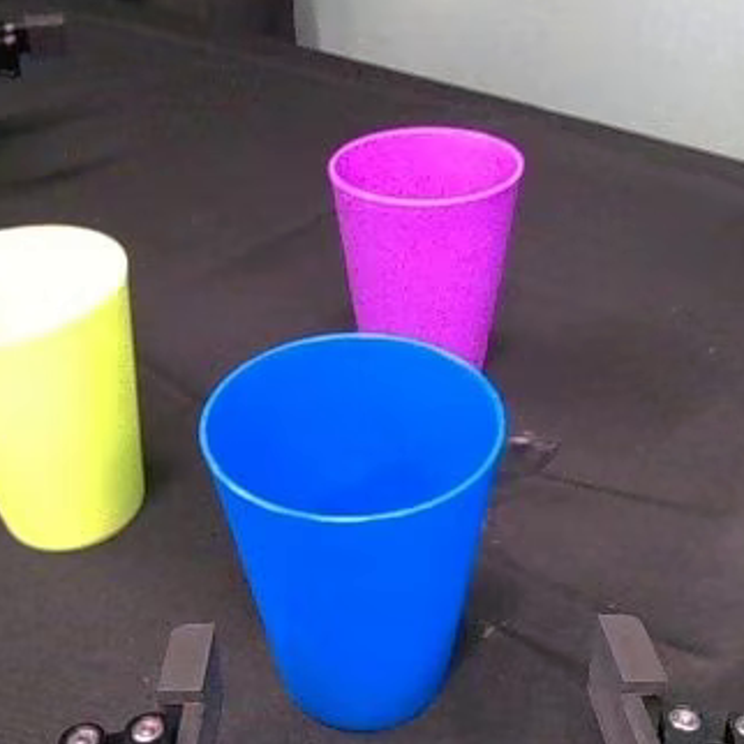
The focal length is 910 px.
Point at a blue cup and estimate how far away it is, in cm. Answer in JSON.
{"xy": [352, 449], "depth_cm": 22.8}
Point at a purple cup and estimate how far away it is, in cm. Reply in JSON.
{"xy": [428, 264], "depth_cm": 28.7}
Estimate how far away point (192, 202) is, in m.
0.475
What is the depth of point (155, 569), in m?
0.269
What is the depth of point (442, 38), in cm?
94.5
